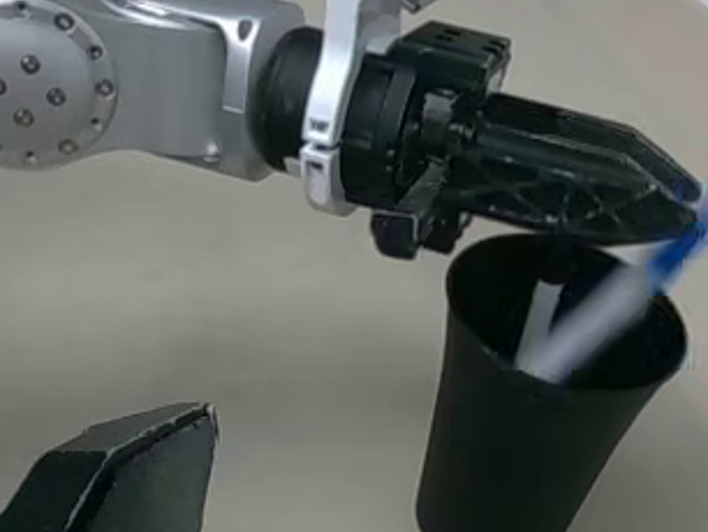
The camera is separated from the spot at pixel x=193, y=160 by thirty-one centimetres.
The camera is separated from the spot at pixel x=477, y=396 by twenty-seven centimetres.
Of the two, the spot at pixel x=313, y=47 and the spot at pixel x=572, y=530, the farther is the spot at pixel x=572, y=530.
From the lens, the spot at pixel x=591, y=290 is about twenty-nine centimetres away.
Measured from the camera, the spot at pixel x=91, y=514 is seven centimetres away.
